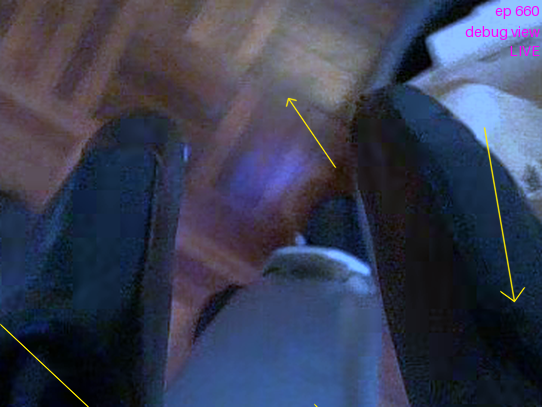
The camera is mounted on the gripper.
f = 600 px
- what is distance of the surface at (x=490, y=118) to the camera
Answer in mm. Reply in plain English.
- 470 millimetres, roughly.
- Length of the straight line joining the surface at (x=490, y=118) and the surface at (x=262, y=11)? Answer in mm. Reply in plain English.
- My estimate is 276 millimetres.
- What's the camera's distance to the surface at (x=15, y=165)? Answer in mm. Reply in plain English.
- Maybe 662 millimetres.
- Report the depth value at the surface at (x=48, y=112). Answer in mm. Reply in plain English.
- Maybe 654 millimetres.
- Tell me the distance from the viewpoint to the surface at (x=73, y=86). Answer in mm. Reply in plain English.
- About 650 millimetres.
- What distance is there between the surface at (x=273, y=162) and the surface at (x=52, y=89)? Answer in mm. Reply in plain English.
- Somewhere around 253 millimetres.
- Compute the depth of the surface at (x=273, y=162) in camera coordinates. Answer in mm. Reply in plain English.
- The surface at (x=273, y=162) sits about 653 millimetres away.
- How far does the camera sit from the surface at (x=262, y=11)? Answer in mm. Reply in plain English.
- It's about 630 millimetres away.
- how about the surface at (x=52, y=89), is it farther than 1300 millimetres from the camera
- no
